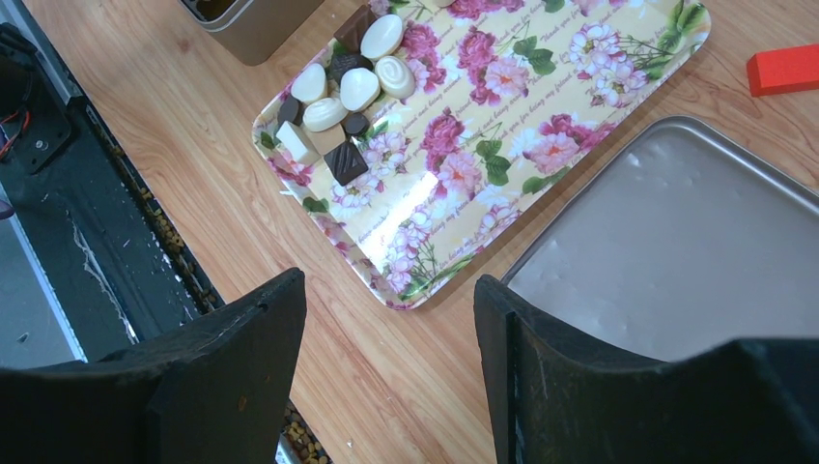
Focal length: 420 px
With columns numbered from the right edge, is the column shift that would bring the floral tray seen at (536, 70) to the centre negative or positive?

positive

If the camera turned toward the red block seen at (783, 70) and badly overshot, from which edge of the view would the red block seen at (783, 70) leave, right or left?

left

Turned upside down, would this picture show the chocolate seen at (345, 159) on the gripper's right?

yes

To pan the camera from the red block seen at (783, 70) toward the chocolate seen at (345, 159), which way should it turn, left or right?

left

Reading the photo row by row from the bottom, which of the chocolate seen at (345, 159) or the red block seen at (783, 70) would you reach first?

the chocolate

